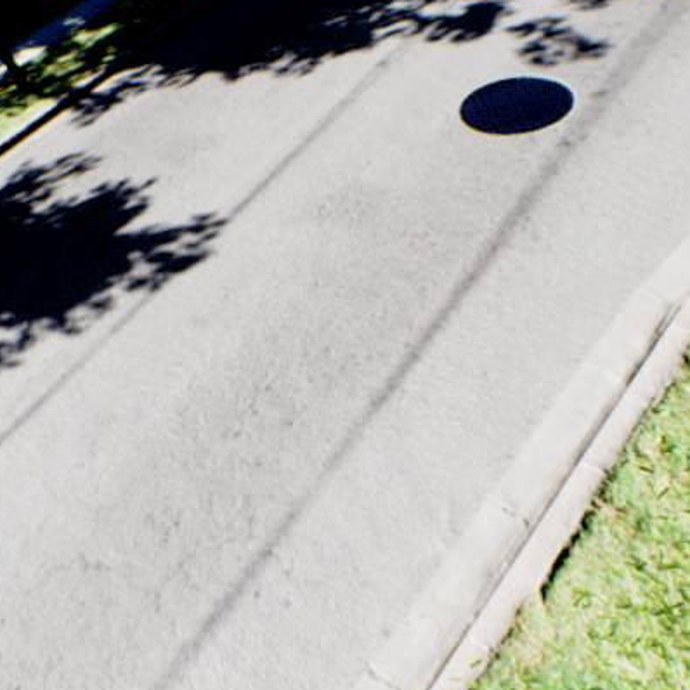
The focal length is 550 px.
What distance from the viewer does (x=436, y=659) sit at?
321cm

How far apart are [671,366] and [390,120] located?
4.21 m

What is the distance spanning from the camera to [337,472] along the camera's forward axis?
4.04m

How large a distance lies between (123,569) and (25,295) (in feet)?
12.0

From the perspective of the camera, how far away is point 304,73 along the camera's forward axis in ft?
26.1

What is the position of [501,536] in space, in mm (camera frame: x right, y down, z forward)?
(982, 1243, 3641)

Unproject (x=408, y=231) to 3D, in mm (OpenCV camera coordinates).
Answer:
(562, -1064, 5608)

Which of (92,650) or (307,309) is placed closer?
(92,650)

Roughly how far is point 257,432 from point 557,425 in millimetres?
2184

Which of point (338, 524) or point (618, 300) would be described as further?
point (618, 300)

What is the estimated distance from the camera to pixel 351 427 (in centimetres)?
428

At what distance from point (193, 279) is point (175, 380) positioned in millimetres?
1278

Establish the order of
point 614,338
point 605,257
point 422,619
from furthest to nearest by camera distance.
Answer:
point 605,257, point 614,338, point 422,619

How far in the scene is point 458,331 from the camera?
4749 millimetres

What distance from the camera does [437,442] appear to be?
4.12 meters

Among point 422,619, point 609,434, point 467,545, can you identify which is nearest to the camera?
point 422,619

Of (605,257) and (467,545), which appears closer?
(467,545)

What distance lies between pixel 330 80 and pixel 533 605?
6.79 metres

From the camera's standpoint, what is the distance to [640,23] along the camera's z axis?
726cm

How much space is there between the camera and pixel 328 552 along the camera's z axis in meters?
3.67

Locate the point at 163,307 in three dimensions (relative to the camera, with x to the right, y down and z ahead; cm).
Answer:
(-183, -37, 540)

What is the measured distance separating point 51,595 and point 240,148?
5500 mm

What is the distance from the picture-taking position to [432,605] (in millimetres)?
3399
